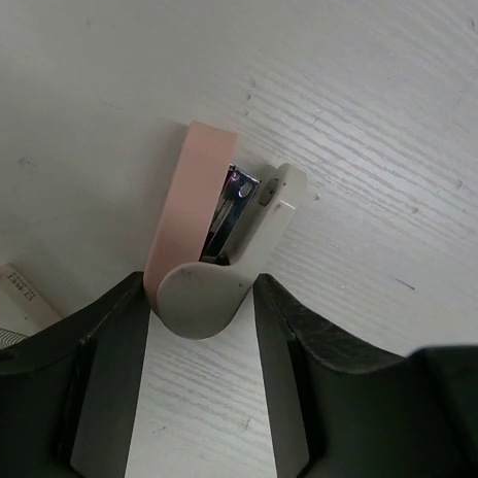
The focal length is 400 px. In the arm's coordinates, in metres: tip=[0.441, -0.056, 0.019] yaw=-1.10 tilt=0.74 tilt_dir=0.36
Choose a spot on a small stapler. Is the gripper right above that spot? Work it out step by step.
Small stapler: at (214, 242)
Where the gripper would land: (201, 280)
Gap right in the picture ≈ 0.005 m
Gap up in the picture ≈ 0.016 m
Picture right, in the arm's axes = (cos(yaw), sin(yaw)) = (cos(-1.10), sin(-1.10)) = (0.454, -0.891)
Picture up, in the arm's axes = (-sin(yaw), cos(yaw)) = (0.891, 0.454)
Move = gap right * picture right + gap up * picture up = 0.005 * (0.454, -0.891) + 0.016 * (0.891, 0.454) = (0.017, 0.003) m
Goal = tip + move = (0.441, -0.056) + (0.017, 0.003) = (0.458, -0.053) m
Length of the move = sqrt(0.017^2 + 0.003^2) = 0.017 m
Lined up (within 0.02 m)? 0.017 < 0.02, so yes
